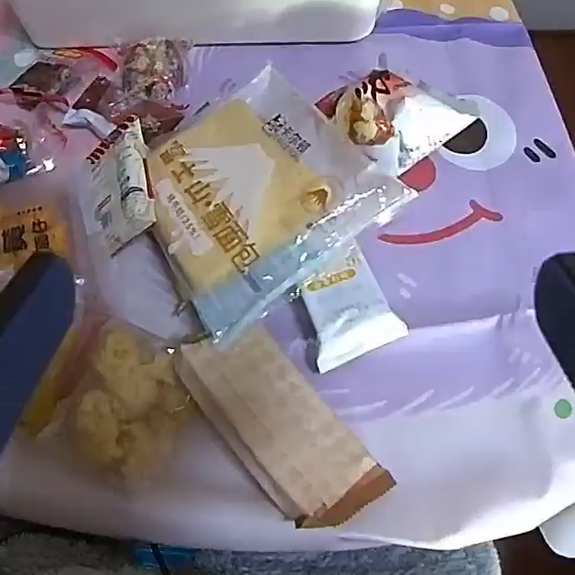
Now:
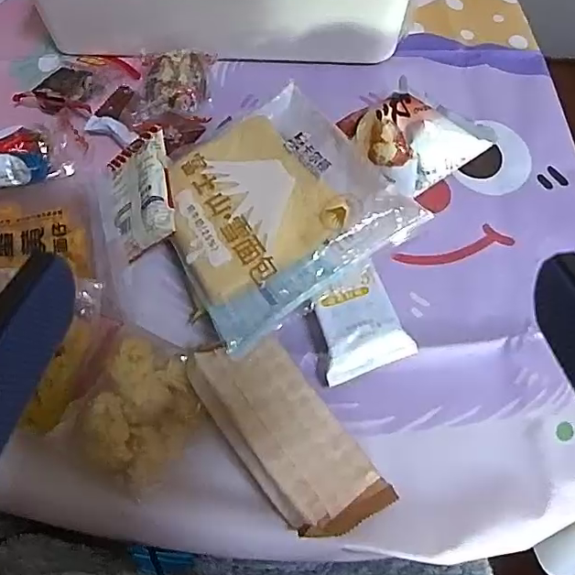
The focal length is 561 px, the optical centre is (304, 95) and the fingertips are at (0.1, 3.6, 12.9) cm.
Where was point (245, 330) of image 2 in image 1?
[230, 318]
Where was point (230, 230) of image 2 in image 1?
[211, 217]
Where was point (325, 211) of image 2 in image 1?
[306, 194]
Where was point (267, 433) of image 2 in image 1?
[257, 423]
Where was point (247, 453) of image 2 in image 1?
[239, 445]
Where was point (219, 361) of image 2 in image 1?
[205, 352]
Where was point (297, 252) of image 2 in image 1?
[279, 236]
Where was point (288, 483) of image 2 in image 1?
[281, 473]
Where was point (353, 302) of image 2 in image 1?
[340, 285]
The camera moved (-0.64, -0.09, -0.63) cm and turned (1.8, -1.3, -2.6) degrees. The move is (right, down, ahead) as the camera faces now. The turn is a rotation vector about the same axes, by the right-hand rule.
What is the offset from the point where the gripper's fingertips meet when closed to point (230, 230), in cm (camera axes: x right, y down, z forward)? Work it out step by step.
In image 1: (211, 217)
Lens distortion: too large to triangulate
Estimated depth ~ 31.4 cm
Right of the camera ~ -4.3 cm
Down from the camera ~ 7.8 cm
From the fingertips = (right, down, depth) - fingertips = (-4.3, 7.8, 31.4) - (0.1, 3.6, 12.9) = (-4.4, 4.2, 18.5) cm
Between the fingers? no
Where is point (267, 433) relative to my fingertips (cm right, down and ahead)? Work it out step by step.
In image 1: (257, 423)
Lens distortion: too large to triangulate
Estimated depth ~ 24.8 cm
Right of the camera ~ -1.9 cm
Down from the camera ~ 17.2 cm
From the fingertips = (right, down, depth) - fingertips = (-1.9, 17.2, 24.8) - (0.1, 3.6, 12.9) = (-2.0, 13.6, 11.9) cm
Between the fingers? no
